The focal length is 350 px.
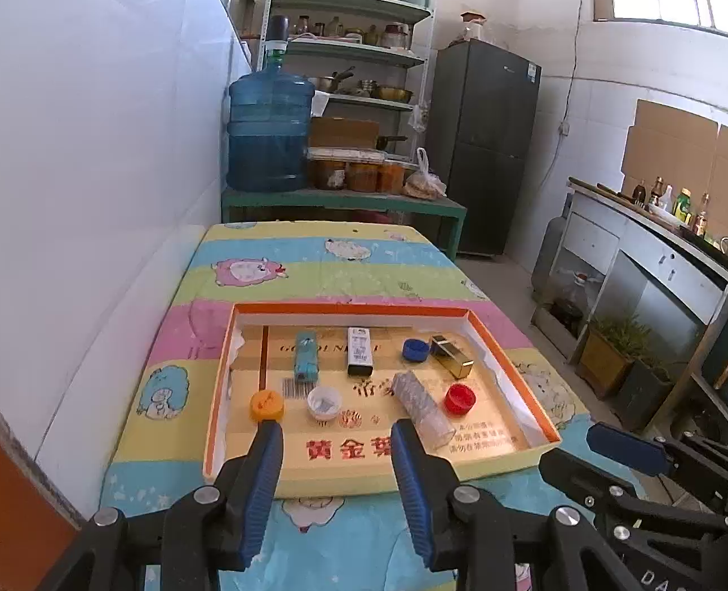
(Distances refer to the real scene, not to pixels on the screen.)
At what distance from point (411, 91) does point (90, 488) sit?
90.51 inches

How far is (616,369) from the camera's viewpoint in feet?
3.55

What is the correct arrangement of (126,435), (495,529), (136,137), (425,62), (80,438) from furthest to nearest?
(425,62), (136,137), (126,435), (80,438), (495,529)

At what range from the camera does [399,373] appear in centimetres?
32.5

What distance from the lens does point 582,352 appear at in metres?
1.29

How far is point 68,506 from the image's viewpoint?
0.444 ft

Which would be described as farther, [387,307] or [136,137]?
[387,307]

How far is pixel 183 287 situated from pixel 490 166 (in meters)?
2.08

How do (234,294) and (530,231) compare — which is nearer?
(234,294)

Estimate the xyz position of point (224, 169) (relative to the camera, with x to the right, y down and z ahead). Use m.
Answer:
(-0.429, -0.411, 0.984)

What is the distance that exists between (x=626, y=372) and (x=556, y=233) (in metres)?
0.83

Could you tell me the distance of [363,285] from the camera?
1.747ft

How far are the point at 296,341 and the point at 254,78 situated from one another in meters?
0.89

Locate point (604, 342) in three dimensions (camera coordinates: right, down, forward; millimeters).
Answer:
(980, 154, 1151)

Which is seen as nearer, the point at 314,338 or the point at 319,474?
the point at 319,474

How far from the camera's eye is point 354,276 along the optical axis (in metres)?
0.56

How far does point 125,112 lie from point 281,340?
0.31 metres

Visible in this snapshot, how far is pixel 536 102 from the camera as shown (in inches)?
71.82

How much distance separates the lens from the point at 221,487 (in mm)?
75

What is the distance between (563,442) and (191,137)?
2.403 feet

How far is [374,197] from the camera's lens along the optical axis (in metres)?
1.08

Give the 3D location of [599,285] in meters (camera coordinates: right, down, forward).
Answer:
(1.072, -0.080, 1.311)

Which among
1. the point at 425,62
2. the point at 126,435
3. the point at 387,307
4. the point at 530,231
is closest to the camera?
the point at 126,435
